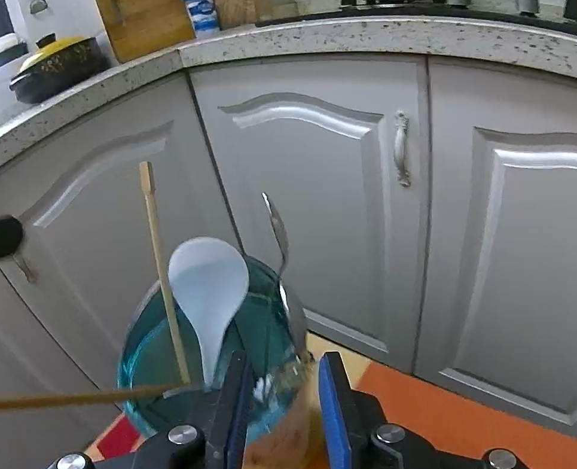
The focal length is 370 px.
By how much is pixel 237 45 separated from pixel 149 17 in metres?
0.478

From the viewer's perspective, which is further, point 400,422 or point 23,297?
point 23,297

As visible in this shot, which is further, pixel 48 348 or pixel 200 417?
pixel 48 348

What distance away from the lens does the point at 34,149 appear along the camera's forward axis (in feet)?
1.487

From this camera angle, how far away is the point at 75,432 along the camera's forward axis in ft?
1.964

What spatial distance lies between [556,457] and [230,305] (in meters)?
0.284

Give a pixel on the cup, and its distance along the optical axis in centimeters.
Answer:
(150, 377), 22.3 centimeters

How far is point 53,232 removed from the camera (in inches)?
20.24

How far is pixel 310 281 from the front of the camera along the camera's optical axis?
801 mm

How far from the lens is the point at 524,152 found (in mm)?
370

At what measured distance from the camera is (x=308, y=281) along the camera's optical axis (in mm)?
804

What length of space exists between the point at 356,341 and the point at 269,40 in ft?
2.121

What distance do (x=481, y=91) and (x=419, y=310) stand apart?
40.9cm

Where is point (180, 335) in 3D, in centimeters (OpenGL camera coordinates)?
(-7.5, -7.0, -24.4)

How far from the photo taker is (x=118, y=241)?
62.2cm

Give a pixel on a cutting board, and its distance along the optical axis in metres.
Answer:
(150, 2), 0.771 metres

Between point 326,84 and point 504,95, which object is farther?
point 326,84

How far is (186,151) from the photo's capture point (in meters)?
0.696

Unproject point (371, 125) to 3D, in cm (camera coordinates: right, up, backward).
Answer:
(11.4, 15.1, -48.8)

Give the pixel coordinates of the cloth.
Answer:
[570, 466]
